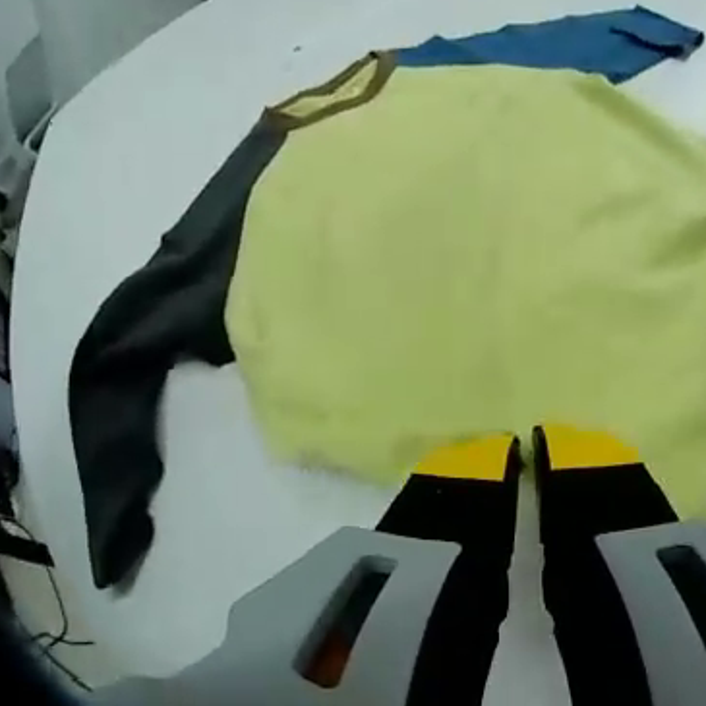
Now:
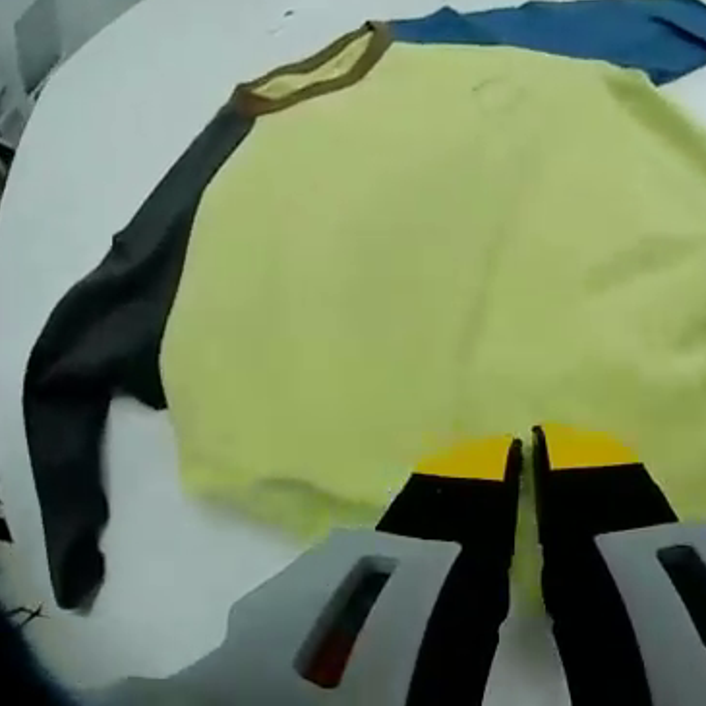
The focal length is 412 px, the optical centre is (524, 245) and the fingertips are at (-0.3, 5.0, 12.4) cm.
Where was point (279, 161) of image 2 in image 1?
[311, 168]
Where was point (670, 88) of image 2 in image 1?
[626, 85]
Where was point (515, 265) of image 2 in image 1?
[514, 225]
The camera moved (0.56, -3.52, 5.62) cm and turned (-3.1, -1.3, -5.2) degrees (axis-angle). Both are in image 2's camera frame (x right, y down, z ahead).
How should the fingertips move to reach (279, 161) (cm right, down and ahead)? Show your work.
Match in image 1: (311, 168)
Lens distortion: too large to triangulate
Depth ≈ 20.2 cm
Right of the camera ≈ -14.0 cm
Down from the camera ≈ -4.8 cm
Offset = (right, down, depth) − fingertips = (-14.0, -4.8, 20.2) − (-0.3, 5.0, 12.4) = (-13.7, -9.8, 7.8) cm
Between the fingers? no
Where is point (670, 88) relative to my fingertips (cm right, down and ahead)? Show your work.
Match in image 1: (626, 85)
Lens distortion: too large to triangulate
Depth ≈ 26.8 cm
Right of the camera ≈ 10.5 cm
Down from the camera ≈ -11.4 cm
Offset = (right, down, depth) − fingertips = (10.5, -11.4, 26.8) − (-0.3, 5.0, 12.4) = (10.8, -16.4, 14.4) cm
Between the fingers? no
